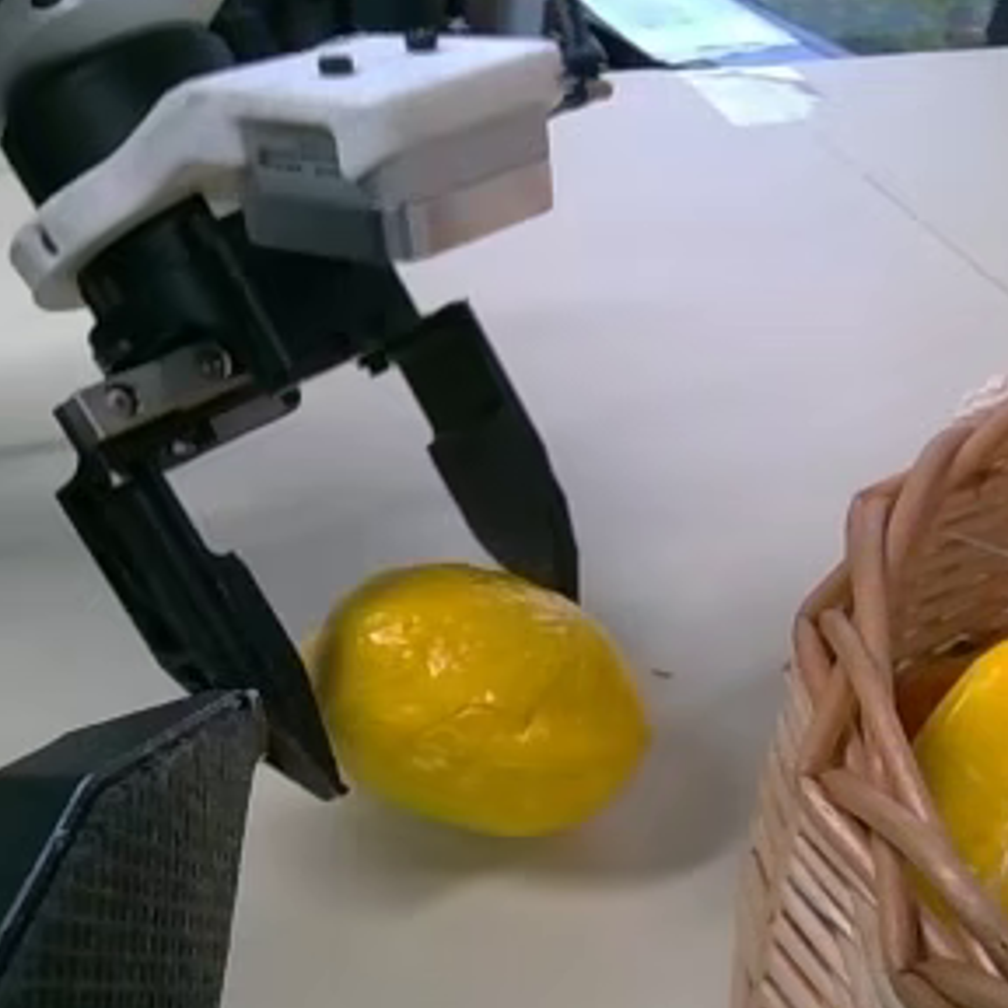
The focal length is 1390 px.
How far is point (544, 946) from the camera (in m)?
0.277
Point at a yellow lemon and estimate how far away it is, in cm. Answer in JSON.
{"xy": [477, 701], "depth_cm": 26.0}
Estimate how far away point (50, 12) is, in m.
0.245
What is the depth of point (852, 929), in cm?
19.5
